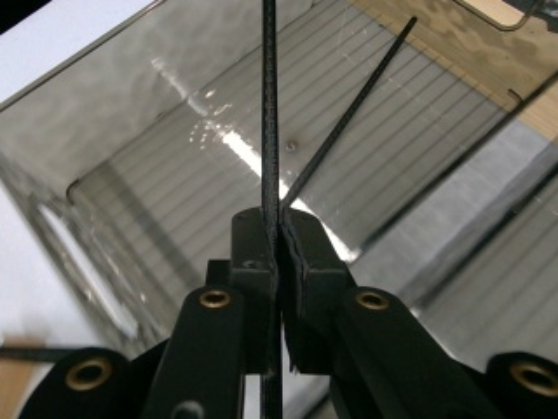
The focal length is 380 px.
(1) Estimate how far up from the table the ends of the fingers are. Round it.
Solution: 10 cm
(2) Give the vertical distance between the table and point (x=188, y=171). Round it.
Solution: 0 cm
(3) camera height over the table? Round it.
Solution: 21 cm
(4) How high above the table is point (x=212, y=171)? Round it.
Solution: 0 cm
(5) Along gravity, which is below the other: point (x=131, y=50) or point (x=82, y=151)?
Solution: point (x=82, y=151)
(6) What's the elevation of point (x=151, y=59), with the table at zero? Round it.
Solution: 5 cm
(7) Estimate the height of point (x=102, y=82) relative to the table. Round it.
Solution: 5 cm
